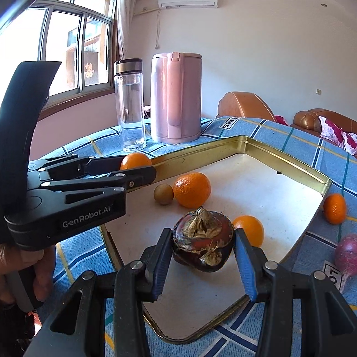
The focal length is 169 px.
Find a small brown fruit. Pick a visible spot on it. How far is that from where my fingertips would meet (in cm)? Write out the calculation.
Where the fingertips would meet: at (203, 235), depth ≈ 12.9 cm
Small brown fruit: at (164, 194), depth ≈ 20.4 cm
Forward = object depth - fingertip depth = 20.4 - 12.9 = 7.5 cm
Right of the fingertips ≈ -4.8 cm
Down from the fingertips ≈ -3.0 cm
Distance = √(forward² + right² + down²) = √(7.5² + (-4.8)² + (-3.0)²) = 9.4 cm
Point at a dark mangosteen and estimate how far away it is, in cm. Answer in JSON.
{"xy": [203, 243], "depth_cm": 9.9}
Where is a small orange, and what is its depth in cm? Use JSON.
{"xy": [335, 208], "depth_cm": 18.7}
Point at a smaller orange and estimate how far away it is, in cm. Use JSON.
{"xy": [251, 229], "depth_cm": 14.9}
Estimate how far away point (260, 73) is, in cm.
189.3
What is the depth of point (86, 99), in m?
1.151
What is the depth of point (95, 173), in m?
0.155
